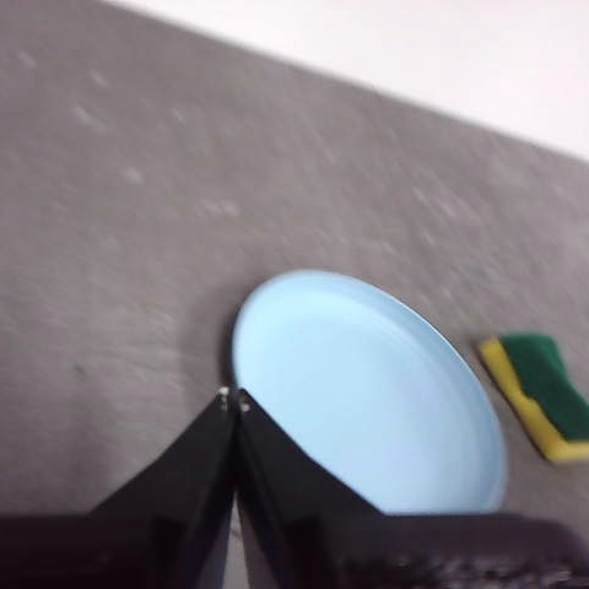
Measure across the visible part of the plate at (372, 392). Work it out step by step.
Real size: about 20.8 cm
Edge pixels: (251, 294), (501, 496)
Size in the image = sqrt((501 - 251)^2 + (496 - 294)^2) = 321 px
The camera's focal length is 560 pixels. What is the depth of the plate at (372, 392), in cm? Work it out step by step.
Distance = focal length * real size / size in the image = 560 * 20.8 / 321 = 36.3 cm
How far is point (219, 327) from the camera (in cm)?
38.0
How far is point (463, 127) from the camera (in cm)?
88.2
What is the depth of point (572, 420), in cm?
39.2
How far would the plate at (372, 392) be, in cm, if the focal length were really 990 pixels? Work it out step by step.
Distance = focal length * real size / size in the image = 990 * 20.8 / 321 = 64.1 cm
